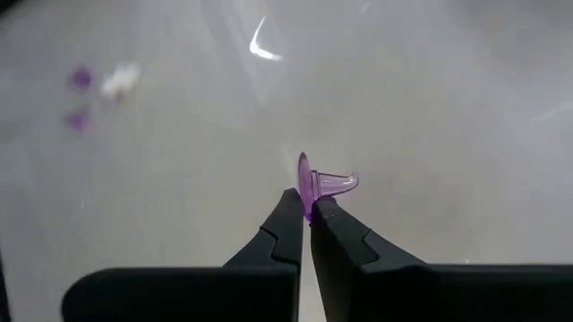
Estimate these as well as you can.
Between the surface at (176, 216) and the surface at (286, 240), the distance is 0.176 m.
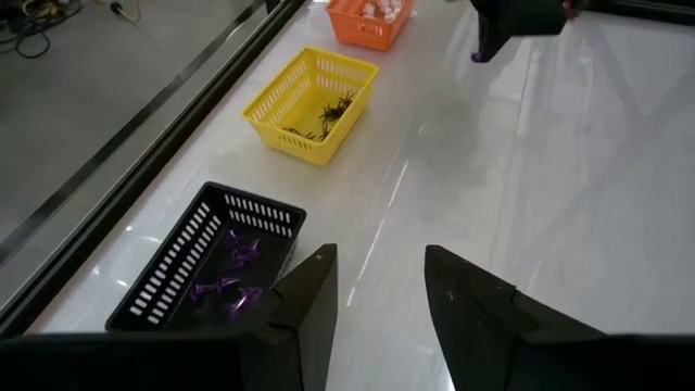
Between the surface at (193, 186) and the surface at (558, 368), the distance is 0.432 m.
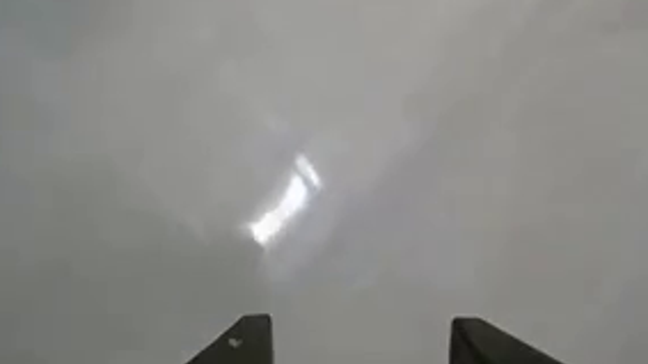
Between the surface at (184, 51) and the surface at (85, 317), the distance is 0.088 m.
